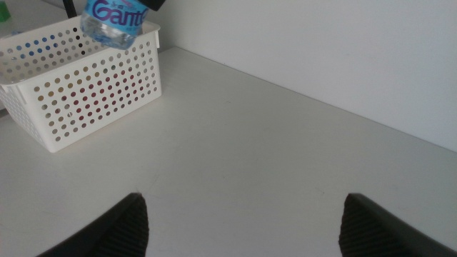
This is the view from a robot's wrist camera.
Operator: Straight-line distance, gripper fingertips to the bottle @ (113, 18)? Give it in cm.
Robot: 31.8 cm
